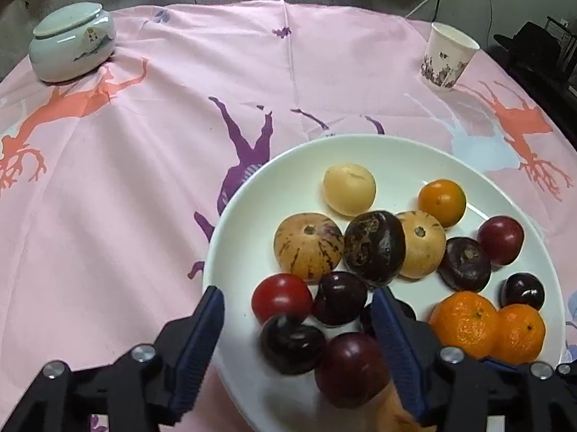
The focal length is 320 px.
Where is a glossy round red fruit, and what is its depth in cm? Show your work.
Pixel: (283, 293)
Endpoints: (251, 299), (311, 297)
Apparent size = sqrt((311 - 251)**2 + (299 - 297)**2) = 60 px
Actual size ~ 3.2 cm
Distance = focal length * actual size / apparent size = 320 * 3.2 / 60 = 17.1 cm
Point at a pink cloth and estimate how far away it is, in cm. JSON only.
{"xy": [62, 228], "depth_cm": 20.2}
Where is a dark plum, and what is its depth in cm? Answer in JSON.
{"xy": [292, 348], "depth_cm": 14.2}
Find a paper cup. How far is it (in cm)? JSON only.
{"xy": [449, 53], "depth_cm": 34.6}
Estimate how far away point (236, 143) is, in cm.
27.8
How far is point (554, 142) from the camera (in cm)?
35.1
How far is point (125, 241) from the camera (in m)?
0.205
